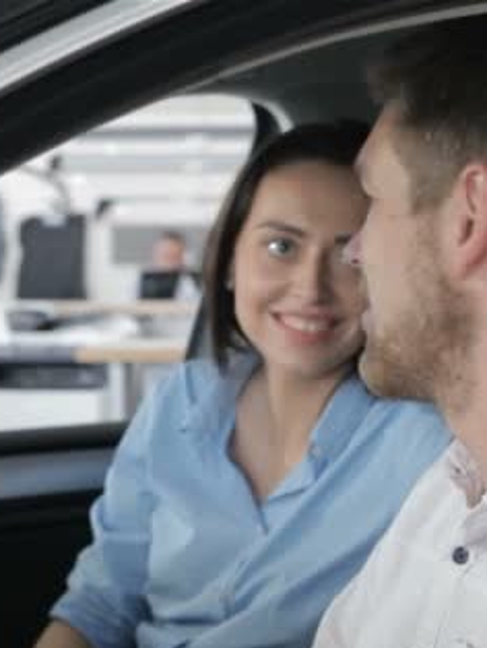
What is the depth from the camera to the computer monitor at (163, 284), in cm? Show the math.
Edges: (138, 285), (179, 285)
Real size parallel to the image plane: about 22.4 cm
Size in pixels = 179 - 138 = 41 px
Focal length: about 1450 px
Distance = focal length * real size / size in pixels = 1450 * 22.4 / 41 = 792.2 cm
